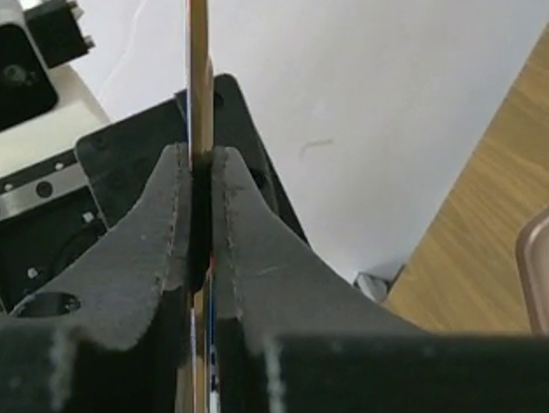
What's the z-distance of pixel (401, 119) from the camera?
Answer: Pixel (401, 119) sits about 26.2 in away.
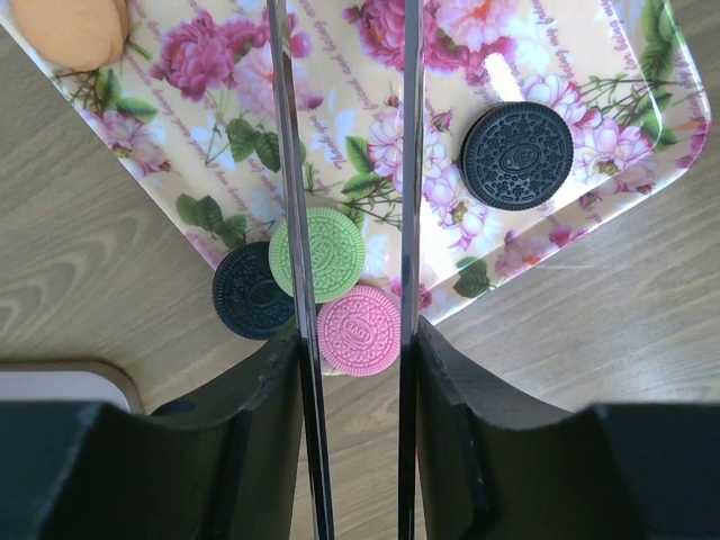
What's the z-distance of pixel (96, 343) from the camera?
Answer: Pixel (96, 343) sits about 9.7 in away.
